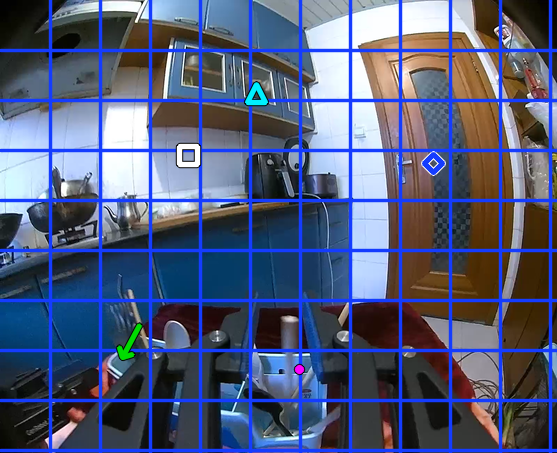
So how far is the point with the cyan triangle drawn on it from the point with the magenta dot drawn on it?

about 1.268 metres

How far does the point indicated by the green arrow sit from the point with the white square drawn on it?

about 1.163 metres

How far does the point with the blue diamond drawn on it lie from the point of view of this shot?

about 0.945 metres

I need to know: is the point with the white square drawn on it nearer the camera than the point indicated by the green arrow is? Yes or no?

no

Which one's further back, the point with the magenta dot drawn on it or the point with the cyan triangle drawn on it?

the point with the cyan triangle drawn on it

